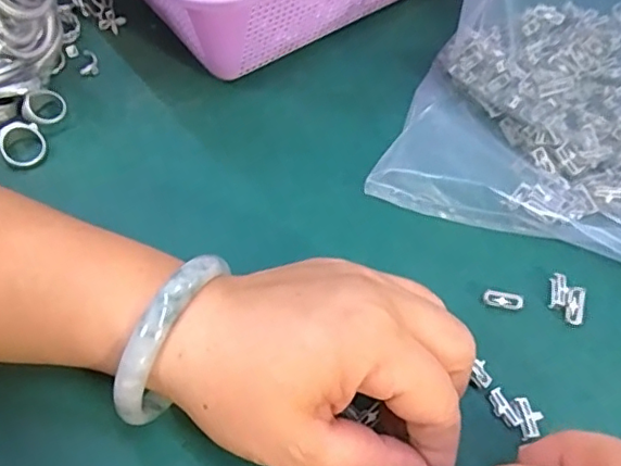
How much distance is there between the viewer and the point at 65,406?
0.241m

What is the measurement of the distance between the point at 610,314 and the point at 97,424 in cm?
23.3

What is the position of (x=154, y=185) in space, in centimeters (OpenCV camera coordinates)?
(-8.1, -2.5, 30.7)

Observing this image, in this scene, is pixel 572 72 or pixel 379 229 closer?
pixel 379 229

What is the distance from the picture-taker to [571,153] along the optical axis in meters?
0.325

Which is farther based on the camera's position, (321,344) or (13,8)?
(13,8)

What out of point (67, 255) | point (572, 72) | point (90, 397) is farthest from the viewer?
point (572, 72)

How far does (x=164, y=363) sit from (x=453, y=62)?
9.92 inches

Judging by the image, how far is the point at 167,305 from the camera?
194 millimetres

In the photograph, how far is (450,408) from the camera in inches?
7.92

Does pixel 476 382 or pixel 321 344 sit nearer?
pixel 321 344

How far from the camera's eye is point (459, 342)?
8.45 inches

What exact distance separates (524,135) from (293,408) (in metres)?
0.221

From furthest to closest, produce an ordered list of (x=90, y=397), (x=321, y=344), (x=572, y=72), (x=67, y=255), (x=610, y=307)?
(x=572, y=72), (x=610, y=307), (x=90, y=397), (x=67, y=255), (x=321, y=344)

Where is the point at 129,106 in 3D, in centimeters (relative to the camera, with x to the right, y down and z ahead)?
(-10.3, -7.1, 33.7)

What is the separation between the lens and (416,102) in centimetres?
34.3

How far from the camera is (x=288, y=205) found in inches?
12.30

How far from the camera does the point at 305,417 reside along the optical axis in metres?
0.188

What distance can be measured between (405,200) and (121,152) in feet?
0.493

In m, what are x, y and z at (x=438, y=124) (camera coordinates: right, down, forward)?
(0.067, -0.058, 0.337)

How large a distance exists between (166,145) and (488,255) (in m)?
0.175

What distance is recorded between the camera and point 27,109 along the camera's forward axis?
1.038 ft

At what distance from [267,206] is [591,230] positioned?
15.7 centimetres
